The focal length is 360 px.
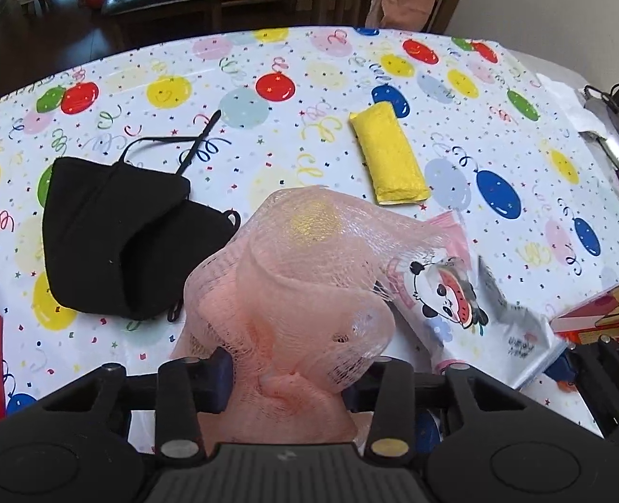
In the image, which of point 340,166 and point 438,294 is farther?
point 340,166

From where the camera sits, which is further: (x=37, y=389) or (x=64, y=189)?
(x=64, y=189)

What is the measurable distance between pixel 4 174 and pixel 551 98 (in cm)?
62.7

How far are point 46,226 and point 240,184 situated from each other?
0.13 meters

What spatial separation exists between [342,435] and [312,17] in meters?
0.84

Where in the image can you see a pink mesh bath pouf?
[303, 284]

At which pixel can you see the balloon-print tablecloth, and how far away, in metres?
(241, 83), 0.288 metres

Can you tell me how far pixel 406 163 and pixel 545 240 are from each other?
149mm

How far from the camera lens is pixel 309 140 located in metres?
0.27

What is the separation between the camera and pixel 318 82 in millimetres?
302

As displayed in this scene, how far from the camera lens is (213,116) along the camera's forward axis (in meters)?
0.26

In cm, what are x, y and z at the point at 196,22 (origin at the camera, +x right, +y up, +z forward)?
(-48.8, 103.2, 131.4)

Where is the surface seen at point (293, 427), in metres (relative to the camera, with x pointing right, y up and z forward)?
(-0.005, -0.059, 0.110)

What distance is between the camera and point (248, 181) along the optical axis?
0.800 ft

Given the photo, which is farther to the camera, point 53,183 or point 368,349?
point 53,183

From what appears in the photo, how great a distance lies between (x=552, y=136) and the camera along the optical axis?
0.34 metres

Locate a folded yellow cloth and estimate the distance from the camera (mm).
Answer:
(390,159), 248 mm

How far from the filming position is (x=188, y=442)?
0.06m

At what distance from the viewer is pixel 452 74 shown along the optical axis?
1.141ft

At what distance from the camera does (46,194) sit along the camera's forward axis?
216 mm
